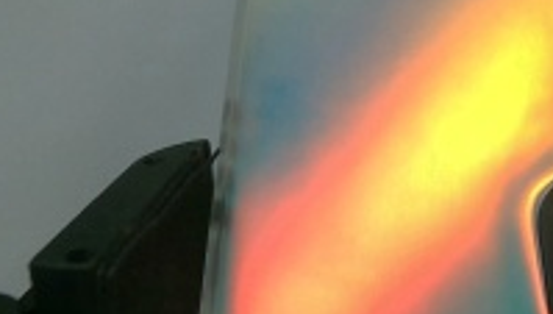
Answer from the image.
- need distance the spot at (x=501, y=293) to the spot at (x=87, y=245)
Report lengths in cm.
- 5.0 centimeters
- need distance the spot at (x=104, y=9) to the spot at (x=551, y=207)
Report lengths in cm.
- 20.3 centimeters
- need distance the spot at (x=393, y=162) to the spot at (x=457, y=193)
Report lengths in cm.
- 1.0 centimeters
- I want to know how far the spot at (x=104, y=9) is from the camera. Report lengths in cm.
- 24.3 centimeters
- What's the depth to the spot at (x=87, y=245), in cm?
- 7.0 centimeters
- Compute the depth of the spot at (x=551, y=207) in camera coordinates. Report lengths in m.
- 0.079 meters
